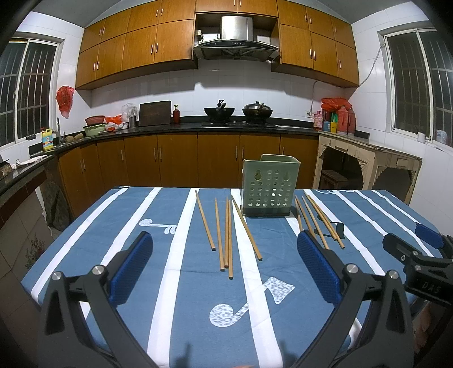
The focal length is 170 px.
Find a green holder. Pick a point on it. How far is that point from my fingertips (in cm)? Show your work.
Where the fingertips would meet: pixel (225, 230), depth ≈ 13.1 cm
Green holder: pixel (269, 187), depth ≈ 39.9 cm
Ahead = object depth - fingertip depth = 39.9 - 13.1 = 26.8 cm
Right of the fingertips ≈ 10.1 cm
Down from the fingertips ≈ -2.9 cm
Total distance = √(ahead² + right² + down²) = √(26.8² + 10.1² + (-2.9)²) = 28.8 cm
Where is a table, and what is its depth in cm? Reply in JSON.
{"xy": [85, 226], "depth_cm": 32.7}
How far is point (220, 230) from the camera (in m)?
0.368
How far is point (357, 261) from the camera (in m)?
0.251
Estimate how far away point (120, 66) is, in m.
1.330
